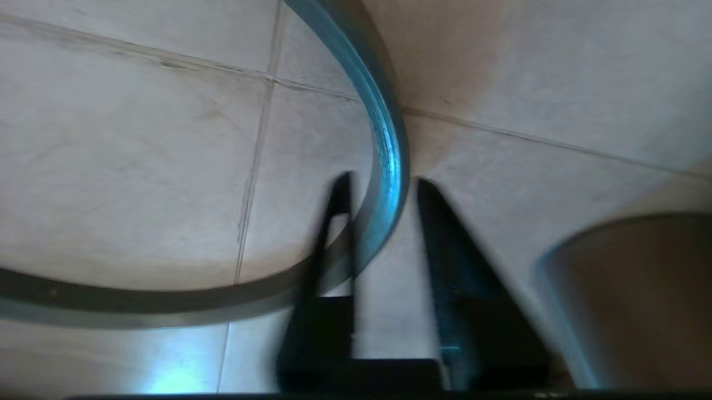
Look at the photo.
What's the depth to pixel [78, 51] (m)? 0.111
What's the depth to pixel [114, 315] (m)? 0.208
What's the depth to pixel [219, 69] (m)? 0.120
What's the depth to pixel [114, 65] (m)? 0.116
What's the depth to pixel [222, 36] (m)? 0.111
